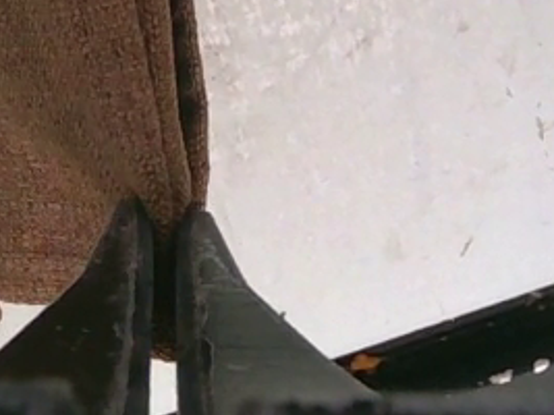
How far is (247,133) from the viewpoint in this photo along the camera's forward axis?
224 millimetres

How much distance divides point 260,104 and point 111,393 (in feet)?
0.494

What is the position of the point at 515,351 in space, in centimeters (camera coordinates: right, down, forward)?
(7.5, 4.5, 29.8)

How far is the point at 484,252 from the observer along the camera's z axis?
0.269 m

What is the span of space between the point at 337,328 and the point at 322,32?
95 millimetres

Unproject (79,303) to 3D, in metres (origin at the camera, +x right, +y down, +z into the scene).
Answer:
(-0.022, 0.011, 0.099)

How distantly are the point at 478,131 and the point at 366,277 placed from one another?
0.170 ft

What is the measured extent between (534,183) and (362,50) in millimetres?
71

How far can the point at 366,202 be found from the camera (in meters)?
0.247

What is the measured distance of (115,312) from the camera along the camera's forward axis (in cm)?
9.8

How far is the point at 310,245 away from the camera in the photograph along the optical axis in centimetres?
25.0

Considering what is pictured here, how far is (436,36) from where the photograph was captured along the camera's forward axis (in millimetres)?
225

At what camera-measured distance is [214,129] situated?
22.1 cm

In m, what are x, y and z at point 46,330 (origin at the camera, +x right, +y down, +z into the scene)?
(-0.024, 0.013, 0.092)

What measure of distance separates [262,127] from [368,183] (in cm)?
3.6

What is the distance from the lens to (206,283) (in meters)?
0.108

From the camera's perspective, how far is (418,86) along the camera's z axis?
9.10 inches
